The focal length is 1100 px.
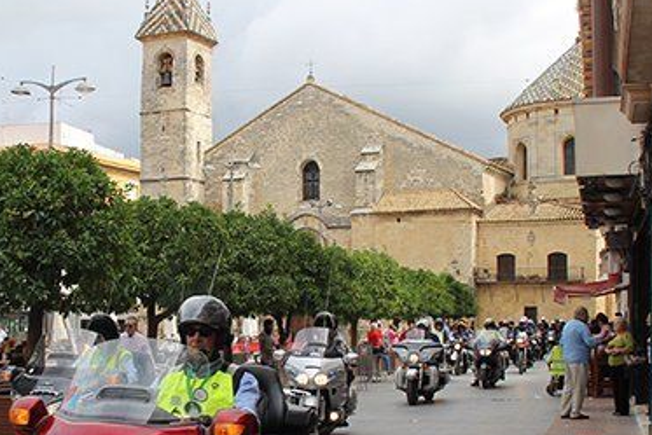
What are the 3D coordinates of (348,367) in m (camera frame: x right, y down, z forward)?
(0.32, 2.14, 15.63)

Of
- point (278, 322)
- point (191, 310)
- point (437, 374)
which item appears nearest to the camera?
point (191, 310)

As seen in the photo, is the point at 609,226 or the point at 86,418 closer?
the point at 86,418

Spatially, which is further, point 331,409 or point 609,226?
point 609,226

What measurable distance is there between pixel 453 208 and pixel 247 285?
35.8 m

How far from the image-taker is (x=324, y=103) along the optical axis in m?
69.9

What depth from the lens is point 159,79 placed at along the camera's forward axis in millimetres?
65349

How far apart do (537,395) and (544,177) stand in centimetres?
4764

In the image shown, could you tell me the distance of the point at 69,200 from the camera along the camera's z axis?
15509mm

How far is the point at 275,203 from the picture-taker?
69.3 metres

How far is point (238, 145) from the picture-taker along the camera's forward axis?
70.6 meters

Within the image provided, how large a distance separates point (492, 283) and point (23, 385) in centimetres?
6118

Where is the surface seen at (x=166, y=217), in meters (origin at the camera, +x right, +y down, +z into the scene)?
(-4.13, -0.01, 28.41)

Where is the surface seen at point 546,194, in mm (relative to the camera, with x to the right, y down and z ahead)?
(13489, -1329, 69612)

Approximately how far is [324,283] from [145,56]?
32870mm

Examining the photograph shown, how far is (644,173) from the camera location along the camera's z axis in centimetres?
1381

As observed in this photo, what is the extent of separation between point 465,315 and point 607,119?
166ft

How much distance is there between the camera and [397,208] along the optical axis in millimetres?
66419

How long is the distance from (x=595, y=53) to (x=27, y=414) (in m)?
14.1

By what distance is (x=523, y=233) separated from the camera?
221 feet

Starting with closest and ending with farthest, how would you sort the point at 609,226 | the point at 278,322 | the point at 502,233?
the point at 609,226 → the point at 278,322 → the point at 502,233

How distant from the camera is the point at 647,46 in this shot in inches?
395

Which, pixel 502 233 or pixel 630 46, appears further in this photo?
pixel 502 233
